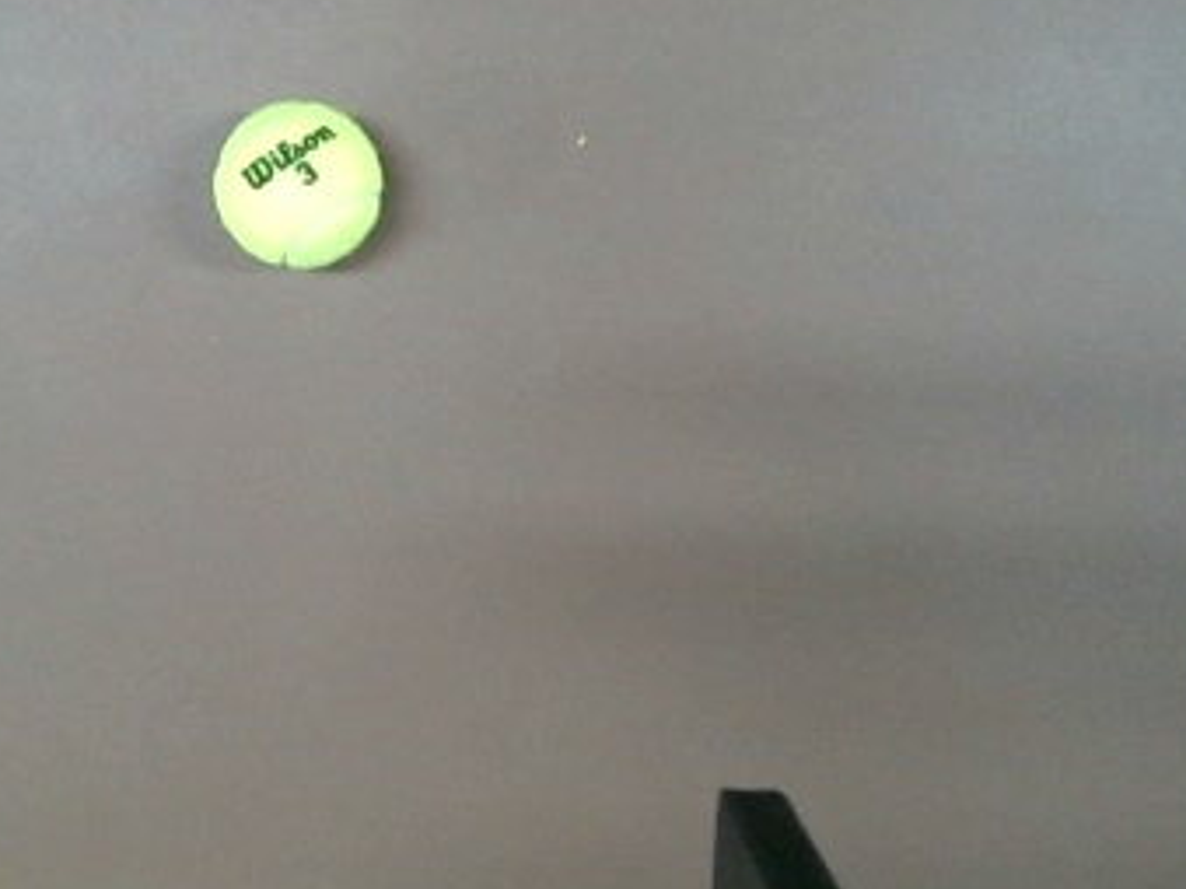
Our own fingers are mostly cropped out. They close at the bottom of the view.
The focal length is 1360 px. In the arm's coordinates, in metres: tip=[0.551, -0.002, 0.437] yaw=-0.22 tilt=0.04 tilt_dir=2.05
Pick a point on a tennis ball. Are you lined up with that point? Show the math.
Tennis ball: at (302, 169)
Where the gripper would land: (405, 430)
Gap right in the image ≈ -0.037 m
Gap up in the image ≈ 0.112 m
Image right, in the arm's axes = (cos(yaw), sin(yaw)) = (cos(-0.22), sin(-0.22)) = (0.976, -0.218)
Image up, in the arm's axes = (-sin(yaw), cos(yaw)) = (0.218, 0.976)
Move = gap right × image right + gap up × image up = -0.037 × (0.976, -0.218) + 0.112 × (0.218, 0.976) = (-0.012, 0.117) m
New position = tip + move = (0.551, -0.002) + (-0.012, 0.117) = (0.539, 0.115) m
Distance to move = √((-0.012)² + 0.117²) = 0.118 m
Lined up (within 0.02 m)? 0.118 ≥ 0.02, so no
